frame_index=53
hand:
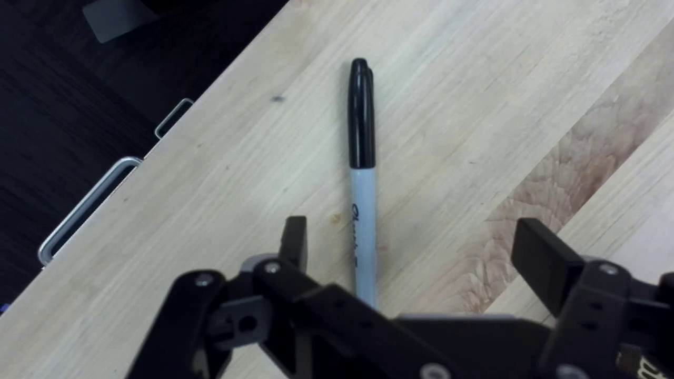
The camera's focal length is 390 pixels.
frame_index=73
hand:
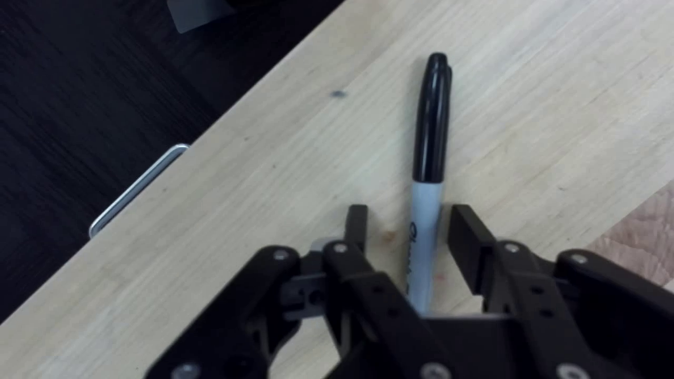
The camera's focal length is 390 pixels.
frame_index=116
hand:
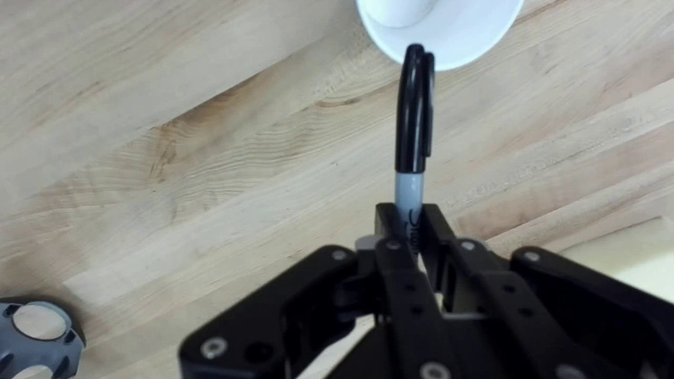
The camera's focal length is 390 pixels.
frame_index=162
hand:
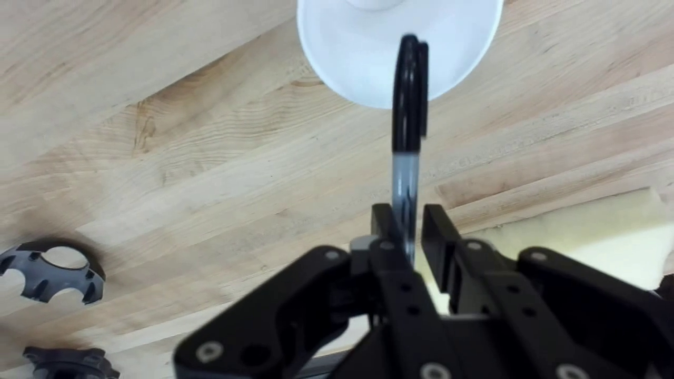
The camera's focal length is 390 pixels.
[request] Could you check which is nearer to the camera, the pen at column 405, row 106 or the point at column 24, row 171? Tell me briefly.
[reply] I'd say the pen at column 405, row 106.
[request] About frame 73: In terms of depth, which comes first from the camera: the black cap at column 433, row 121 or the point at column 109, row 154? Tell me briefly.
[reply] The black cap at column 433, row 121, by the look of it.
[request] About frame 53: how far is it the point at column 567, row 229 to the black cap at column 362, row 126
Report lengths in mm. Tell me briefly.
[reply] Straight line: 144 millimeters.
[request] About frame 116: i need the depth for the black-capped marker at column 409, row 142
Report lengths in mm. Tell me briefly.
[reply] It's roughly 152 millimeters from the lens.
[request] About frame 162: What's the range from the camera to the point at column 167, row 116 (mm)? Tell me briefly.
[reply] Its depth is about 326 millimeters.
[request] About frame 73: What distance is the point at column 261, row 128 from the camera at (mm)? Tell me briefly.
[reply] Depth: 160 millimeters.
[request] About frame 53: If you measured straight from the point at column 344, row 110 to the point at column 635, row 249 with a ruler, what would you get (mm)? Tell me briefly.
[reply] They're about 207 millimeters apart.
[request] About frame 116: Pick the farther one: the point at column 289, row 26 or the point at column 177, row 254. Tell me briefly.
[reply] The point at column 177, row 254.
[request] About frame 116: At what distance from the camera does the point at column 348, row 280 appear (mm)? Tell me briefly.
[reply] Depth: 119 millimeters.
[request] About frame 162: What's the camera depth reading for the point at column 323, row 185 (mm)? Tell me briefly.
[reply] The point at column 323, row 185 sits about 389 millimeters away.
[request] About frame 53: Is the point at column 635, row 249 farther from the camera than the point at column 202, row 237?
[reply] yep
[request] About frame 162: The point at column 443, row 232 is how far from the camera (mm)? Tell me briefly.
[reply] It's roughly 145 millimeters from the lens.
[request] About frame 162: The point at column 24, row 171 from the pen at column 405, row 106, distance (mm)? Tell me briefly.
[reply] The distance is about 388 millimeters.
